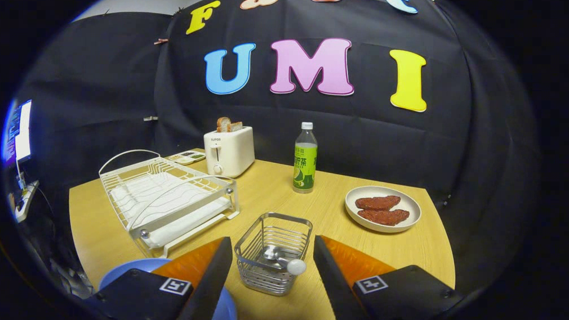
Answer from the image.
| nearer of the spot at (125, 192) and the spot at (355, 114) | the spot at (125, 192) |
| nearer of the spot at (344, 233) and the spot at (293, 149) | the spot at (344, 233) |
| nearer of the spot at (187, 95) and the spot at (309, 101) | the spot at (309, 101) |
| direct distance the spot at (309, 101)–the spot at (344, 233) | 21.7 inches |
